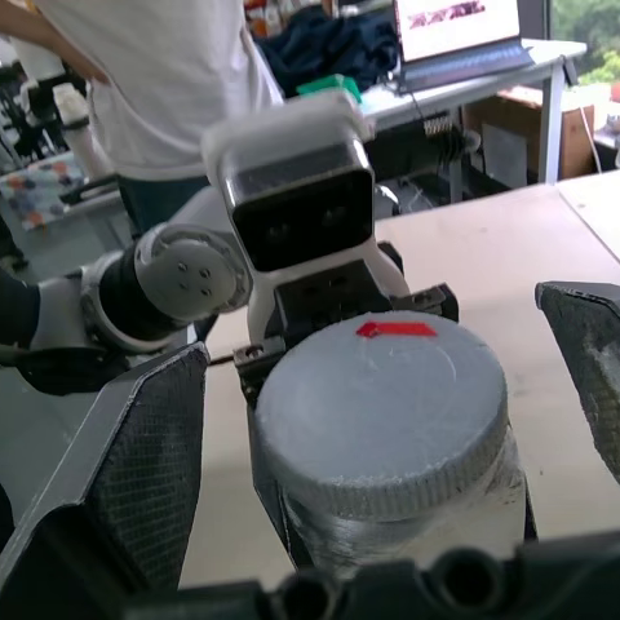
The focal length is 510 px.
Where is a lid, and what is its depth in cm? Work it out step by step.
Position in the image: (379, 426)
Opposite edges: (266, 455), (503, 377)
Span in pixels = sqrt((503 - 266)^2 + (455 - 377)^2) = 250 px
Physical span ≈ 4.3 cm
Depth = focal length * physical span / span in pixels = 510 * 4.3 / 250 = 8.8 cm
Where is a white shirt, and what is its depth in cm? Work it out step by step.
Position in the image: (186, 70)
Opposite edges: (90, 100), (245, 30)
Span in pixels = sqrt((245 - 90)^2 + (100 - 30)^2) = 170 px
Physical span ≈ 33.0 cm
Depth = focal length * physical span / span in pixels = 510 * 33.0 / 170 = 99.0 cm
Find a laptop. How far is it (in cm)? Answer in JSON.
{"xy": [454, 39], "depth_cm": 118.9}
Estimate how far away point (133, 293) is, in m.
0.29
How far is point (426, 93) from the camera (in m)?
1.07
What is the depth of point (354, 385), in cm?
8.9
